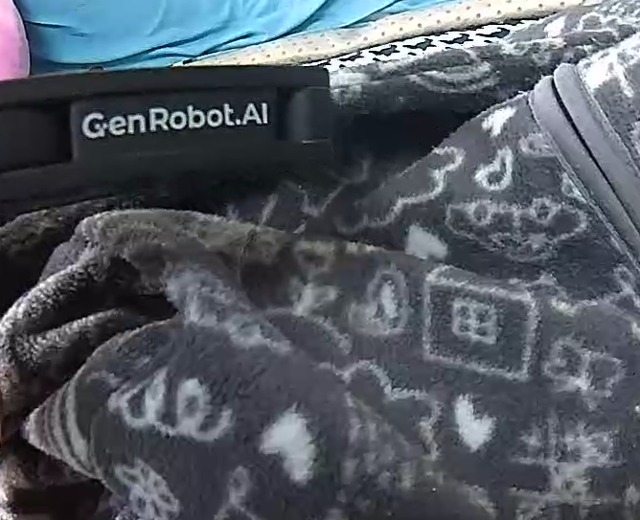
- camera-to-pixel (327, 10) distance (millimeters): 493
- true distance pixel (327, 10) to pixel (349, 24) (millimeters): 20
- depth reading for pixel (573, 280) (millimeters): 129
